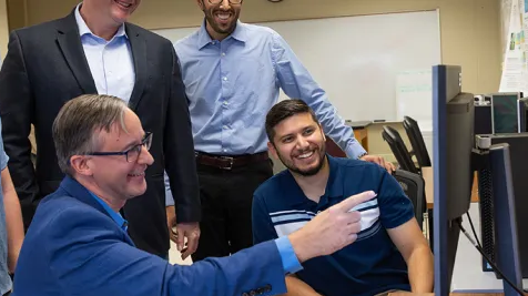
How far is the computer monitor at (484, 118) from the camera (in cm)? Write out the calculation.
Endpoints: (482, 105), (483, 134)
True size ≈ 18.8 cm
Size in the image = √((483 - 482)² + (134 - 105)²) = 29 px
Focal length ≈ 730 px
Depth = focal length · true size / size in the image = 730 · 18.8 / 29 = 473.2 cm
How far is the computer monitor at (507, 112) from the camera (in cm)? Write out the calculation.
Endpoints: (505, 92), (505, 133)
True size ≈ 26.0 cm
Size in the image = 133 - 92 = 41 px
Depth = focal length · true size / size in the image = 730 · 26.0 / 41 = 462.9 cm
